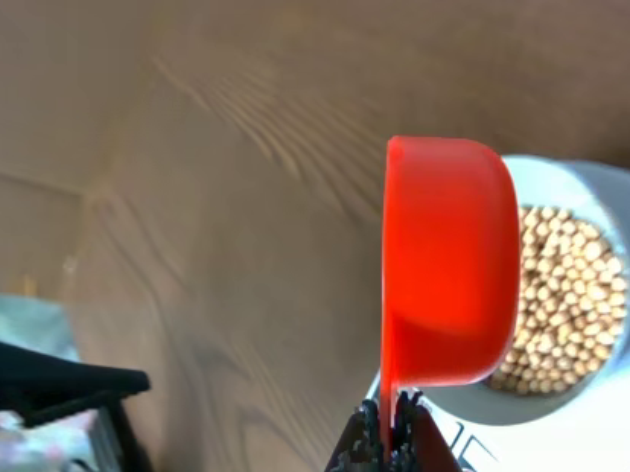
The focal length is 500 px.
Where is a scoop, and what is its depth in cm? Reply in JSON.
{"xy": [449, 195], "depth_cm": 9.6}
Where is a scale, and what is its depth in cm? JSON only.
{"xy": [554, 466], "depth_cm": 24.4}
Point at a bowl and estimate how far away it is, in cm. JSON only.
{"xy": [548, 183], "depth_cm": 21.7}
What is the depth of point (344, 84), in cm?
43.9
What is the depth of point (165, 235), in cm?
63.1
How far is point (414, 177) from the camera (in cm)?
9.7
